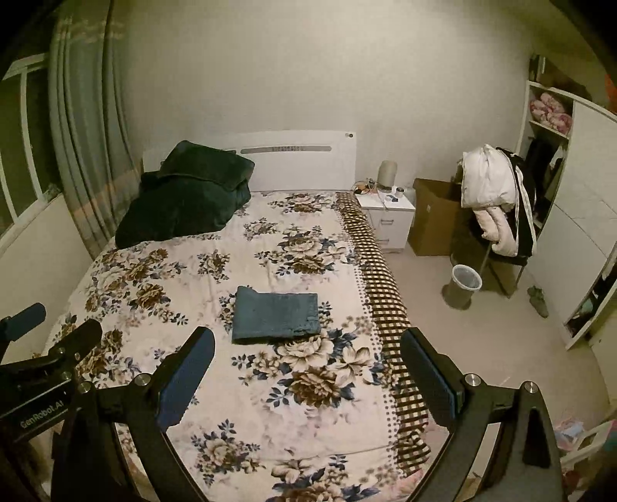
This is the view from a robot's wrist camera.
Question: Which of the point at x=383, y=153 and the point at x=275, y=78 is the camera farther from?
Answer: the point at x=383, y=153

Question: Is the point at x=473, y=130 less than 90 cm from the camera?
Answer: no

Question: The point at x=383, y=153 from the point at x=275, y=78, distance?
Answer: 107 cm

Question: Depth estimate for the point at x=137, y=251, please.
Answer: 119 cm

Question: Depth to the point at x=175, y=87, please.
Answer: 130 cm

Question: distance from camera to the point at x=146, y=253?
Answer: 117 cm

Question: What's the camera depth reading for the point at x=171, y=280?
Answer: 102 cm

